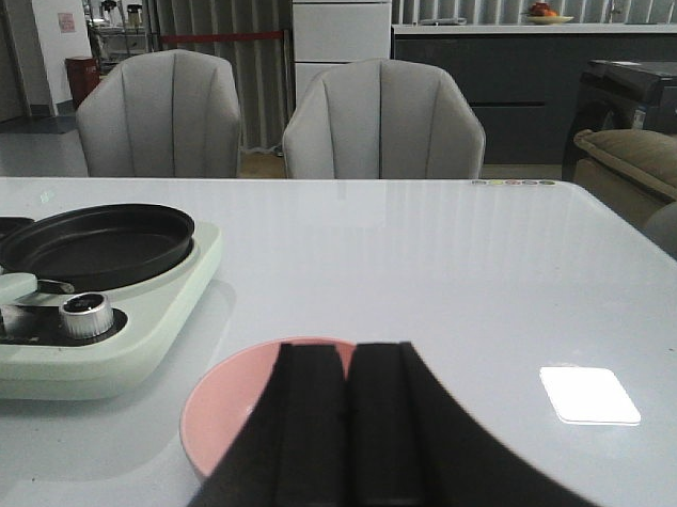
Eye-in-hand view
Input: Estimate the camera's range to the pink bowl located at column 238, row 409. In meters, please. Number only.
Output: 0.344
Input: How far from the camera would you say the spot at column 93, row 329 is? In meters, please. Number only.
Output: 0.370
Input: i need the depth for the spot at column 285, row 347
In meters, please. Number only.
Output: 0.115
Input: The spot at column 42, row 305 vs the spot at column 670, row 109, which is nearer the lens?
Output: spot at column 42, row 305
